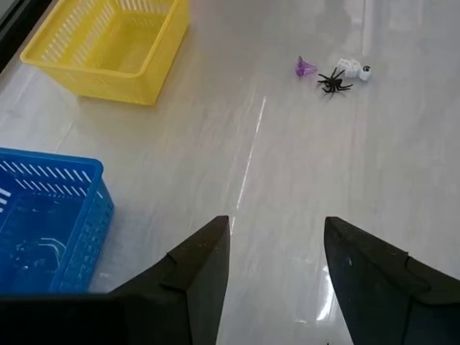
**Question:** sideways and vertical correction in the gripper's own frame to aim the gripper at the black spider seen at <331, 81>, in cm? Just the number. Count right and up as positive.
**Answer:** [7.1, 3.8]

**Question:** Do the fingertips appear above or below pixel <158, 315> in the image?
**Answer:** above

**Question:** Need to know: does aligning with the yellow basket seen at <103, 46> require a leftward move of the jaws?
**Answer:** yep

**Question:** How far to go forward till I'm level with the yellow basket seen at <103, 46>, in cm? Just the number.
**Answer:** 27.0

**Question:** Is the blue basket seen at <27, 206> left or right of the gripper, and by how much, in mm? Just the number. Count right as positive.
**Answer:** -201

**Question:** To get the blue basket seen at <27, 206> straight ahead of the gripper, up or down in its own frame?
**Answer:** down

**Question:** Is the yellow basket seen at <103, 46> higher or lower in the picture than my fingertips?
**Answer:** higher

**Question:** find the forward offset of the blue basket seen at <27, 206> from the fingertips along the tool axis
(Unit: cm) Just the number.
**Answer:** 14.1

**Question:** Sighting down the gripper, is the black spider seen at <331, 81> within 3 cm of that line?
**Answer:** nope

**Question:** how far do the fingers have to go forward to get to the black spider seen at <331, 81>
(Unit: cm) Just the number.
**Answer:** 22.9

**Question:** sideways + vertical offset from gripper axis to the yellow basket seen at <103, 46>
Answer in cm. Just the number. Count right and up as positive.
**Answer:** [-17.2, 7.3]

